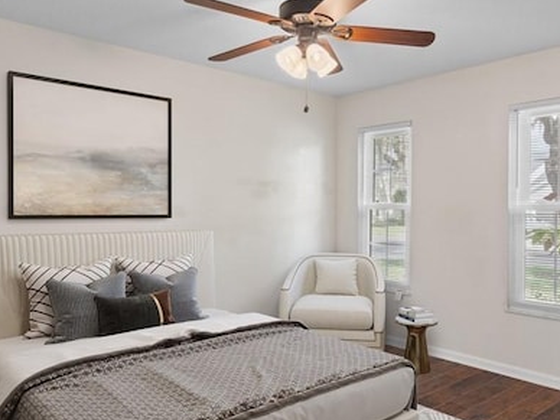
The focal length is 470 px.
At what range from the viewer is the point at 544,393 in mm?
3536

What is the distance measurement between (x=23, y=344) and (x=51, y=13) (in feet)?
7.11

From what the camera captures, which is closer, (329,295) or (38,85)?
(38,85)

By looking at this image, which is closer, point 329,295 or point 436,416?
point 436,416

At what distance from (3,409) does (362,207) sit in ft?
12.6

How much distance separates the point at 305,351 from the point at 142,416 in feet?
3.53

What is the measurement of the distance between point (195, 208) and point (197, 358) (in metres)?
1.97

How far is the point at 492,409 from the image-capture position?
129 inches

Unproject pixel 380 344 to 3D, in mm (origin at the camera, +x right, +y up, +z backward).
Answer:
(909, -1207, -4177)

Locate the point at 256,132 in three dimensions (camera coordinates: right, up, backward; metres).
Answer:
(-0.23, 0.79, -4.81)

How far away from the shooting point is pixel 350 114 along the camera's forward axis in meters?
5.37

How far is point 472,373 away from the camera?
401 centimetres

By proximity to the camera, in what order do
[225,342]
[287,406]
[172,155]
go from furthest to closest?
[172,155] → [225,342] → [287,406]

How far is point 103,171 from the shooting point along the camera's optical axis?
3901 millimetres

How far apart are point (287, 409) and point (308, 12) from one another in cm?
193

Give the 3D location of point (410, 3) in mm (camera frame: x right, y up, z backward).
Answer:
(819, 1287, -2896)

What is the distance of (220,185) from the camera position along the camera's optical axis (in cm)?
457

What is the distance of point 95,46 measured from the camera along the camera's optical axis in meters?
3.87

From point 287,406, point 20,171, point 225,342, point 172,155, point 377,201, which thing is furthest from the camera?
point 377,201

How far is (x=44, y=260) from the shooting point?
139 inches

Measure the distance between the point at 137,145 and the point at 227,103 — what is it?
3.26 feet

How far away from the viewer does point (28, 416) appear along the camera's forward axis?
2123 millimetres
